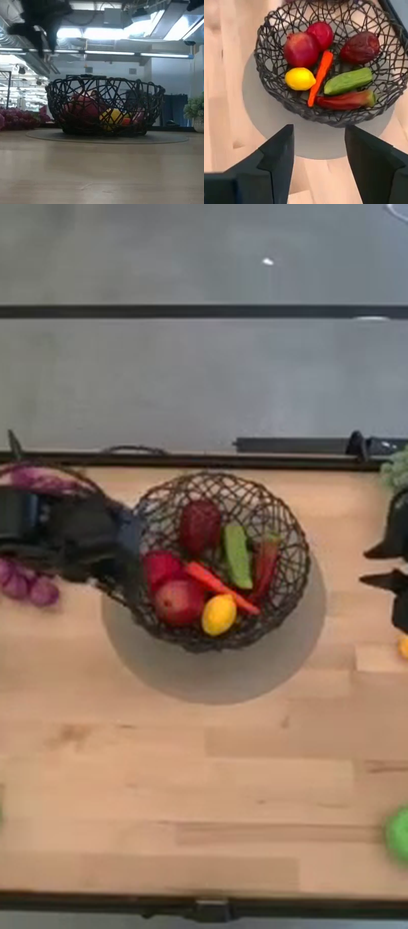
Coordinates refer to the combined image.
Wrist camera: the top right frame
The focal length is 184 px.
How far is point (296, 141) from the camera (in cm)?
39.9
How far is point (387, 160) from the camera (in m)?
0.062
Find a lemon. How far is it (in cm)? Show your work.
Pixel: (300, 78)
Edges: (284, 79), (315, 79)
Apparent size = 315 − 284 = 31 px
Real size ≈ 6.8 cm
Depth = focal length × real size / apparent size = 184 × 6.8 / 31 = 40.4 cm
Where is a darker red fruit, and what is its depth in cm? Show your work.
Pixel: (361, 46)
Edges: (353, 36), (367, 62)
Apparent size = √((367 − 353)² + (62 − 36)²) = 30 px
Real size ≈ 6.5 cm
Depth = focal length × real size / apparent size = 184 × 6.5 / 30 = 39.9 cm
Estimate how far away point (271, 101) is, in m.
0.431
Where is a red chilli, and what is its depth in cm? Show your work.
Pixel: (345, 101)
Edges: (318, 105), (372, 97)
Apparent size = √((372 − 318)² + (105 − 97)²) = 55 px
Real size ≈ 11.6 cm
Depth = focal length × real size / apparent size = 184 × 11.6 / 55 = 38.8 cm
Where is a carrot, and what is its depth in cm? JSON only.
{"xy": [319, 78], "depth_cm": 41.9}
